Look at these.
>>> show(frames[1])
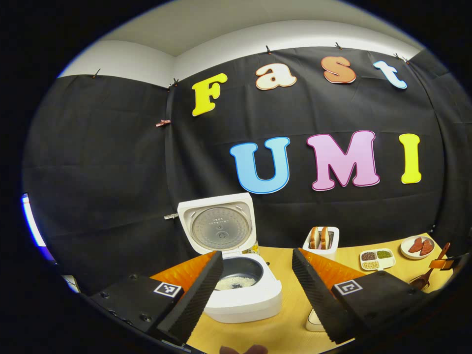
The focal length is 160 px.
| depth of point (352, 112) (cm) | 55.0 |
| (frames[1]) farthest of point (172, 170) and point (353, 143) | point (172, 170) |
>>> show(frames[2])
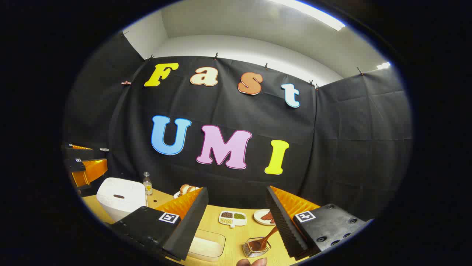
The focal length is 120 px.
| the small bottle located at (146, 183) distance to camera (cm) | 53.9 |
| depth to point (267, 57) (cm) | 105.7 |
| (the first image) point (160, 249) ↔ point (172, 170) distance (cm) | 63.8 |
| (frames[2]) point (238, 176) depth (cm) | 81.3 |
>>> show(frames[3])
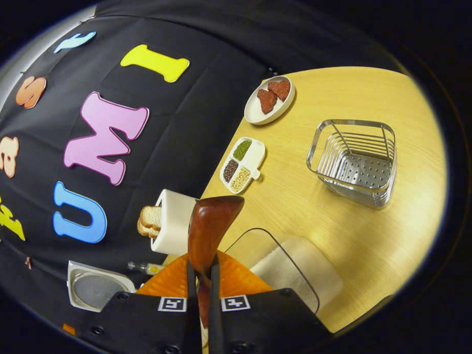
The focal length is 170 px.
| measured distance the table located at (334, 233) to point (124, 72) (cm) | 85.3 |
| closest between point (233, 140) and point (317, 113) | point (317, 113) |
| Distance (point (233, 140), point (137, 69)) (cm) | 53.3 |
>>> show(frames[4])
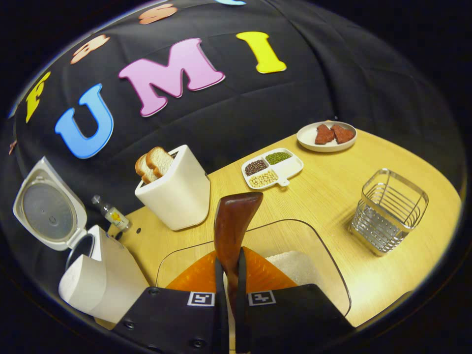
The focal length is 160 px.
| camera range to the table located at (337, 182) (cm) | 29.3 |
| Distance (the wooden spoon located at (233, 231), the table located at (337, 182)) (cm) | 30.2 |
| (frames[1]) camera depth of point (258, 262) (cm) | 44.1 |
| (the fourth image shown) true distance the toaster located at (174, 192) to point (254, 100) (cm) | 52.5 |
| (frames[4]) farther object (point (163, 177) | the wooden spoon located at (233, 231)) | point (163, 177) |
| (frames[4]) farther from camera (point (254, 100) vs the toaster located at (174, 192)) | point (254, 100) |
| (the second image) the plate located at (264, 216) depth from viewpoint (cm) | 54.2 |
